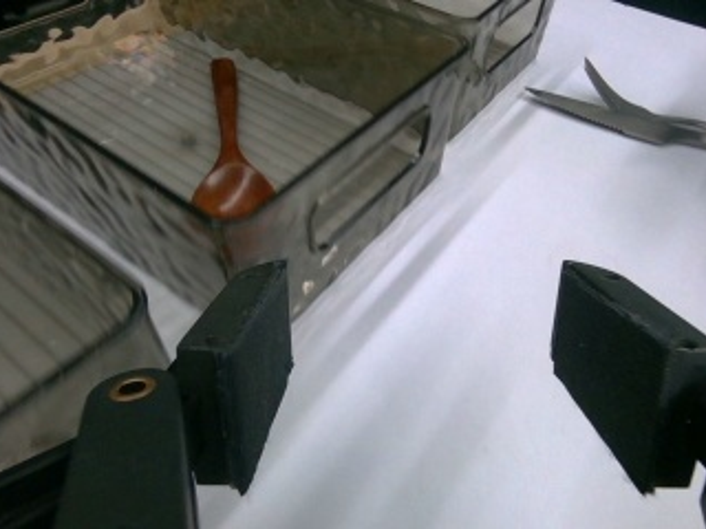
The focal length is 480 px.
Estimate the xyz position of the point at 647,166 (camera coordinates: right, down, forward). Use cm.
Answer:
(18.6, -6.2, 29.0)

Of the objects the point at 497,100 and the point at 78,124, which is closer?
the point at 78,124

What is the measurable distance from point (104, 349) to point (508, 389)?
14.9 centimetres

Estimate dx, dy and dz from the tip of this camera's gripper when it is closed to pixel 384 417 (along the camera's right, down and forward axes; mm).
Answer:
(-4, 52, 74)

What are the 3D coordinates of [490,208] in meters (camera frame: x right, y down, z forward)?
(0.077, -0.031, 0.262)

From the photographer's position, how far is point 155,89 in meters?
0.315

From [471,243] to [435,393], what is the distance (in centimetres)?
8.6

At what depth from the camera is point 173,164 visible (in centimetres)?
27.1

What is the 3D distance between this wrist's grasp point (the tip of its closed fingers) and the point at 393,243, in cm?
13.2

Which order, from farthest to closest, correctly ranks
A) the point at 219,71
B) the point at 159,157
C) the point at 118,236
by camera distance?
the point at 219,71 → the point at 159,157 → the point at 118,236

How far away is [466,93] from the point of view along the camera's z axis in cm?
27.3

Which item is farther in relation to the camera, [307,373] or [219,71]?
[219,71]

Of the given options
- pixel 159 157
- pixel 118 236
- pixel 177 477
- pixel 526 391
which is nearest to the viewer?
pixel 177 477

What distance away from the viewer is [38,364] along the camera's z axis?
0.633 ft

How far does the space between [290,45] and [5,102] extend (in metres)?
0.161

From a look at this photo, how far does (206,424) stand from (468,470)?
0.431 feet

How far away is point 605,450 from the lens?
179mm

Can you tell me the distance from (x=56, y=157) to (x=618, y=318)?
20.7cm

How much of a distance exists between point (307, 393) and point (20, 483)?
0.450 ft

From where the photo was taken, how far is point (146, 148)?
0.278 meters

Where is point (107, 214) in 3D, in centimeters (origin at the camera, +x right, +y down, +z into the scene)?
(-10.0, -2.0, 20.2)

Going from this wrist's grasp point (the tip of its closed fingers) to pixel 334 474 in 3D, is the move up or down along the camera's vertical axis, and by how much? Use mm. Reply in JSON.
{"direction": "down", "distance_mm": 68}

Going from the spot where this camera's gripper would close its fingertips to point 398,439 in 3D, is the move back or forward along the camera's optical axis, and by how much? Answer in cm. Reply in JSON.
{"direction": "forward", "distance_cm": 6.8}

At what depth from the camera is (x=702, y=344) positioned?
0.212 feet

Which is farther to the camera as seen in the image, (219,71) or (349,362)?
(219,71)

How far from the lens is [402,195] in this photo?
0.788 feet

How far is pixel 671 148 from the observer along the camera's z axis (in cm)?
30.2
